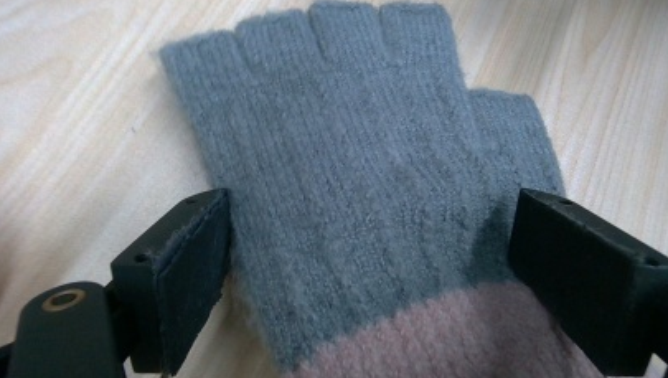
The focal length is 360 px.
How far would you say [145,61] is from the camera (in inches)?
4.81

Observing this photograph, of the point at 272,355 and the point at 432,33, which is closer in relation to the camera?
the point at 272,355

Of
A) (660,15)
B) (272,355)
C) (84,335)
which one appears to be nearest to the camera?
(84,335)

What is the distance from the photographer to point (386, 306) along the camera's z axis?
7.9cm

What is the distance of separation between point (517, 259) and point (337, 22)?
82mm

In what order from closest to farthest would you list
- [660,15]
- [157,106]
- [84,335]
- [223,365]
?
[84,335] < [223,365] < [157,106] < [660,15]

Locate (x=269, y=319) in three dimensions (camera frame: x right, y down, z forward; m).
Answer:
(-0.014, 0.028, 0.077)

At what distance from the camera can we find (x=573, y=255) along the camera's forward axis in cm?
7.1

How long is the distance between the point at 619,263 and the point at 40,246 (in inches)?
5.42

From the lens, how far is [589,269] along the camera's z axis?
2.66 inches

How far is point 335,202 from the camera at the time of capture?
3.38 inches

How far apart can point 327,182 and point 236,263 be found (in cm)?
2.9

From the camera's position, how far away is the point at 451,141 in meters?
0.10

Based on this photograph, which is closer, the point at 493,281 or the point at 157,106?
the point at 493,281

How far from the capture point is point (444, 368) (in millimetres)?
77

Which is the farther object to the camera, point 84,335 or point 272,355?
point 272,355

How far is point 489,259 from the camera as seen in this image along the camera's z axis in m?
0.09

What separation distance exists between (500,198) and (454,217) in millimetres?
16

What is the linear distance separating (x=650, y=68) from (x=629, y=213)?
0.231 ft

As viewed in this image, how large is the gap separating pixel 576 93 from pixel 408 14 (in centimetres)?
8.0

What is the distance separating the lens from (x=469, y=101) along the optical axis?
4.12 inches

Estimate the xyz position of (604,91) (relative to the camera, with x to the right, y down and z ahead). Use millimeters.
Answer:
(110, -39, 142)

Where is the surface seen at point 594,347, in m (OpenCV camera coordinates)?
(0.049, 0.030, 0.066)
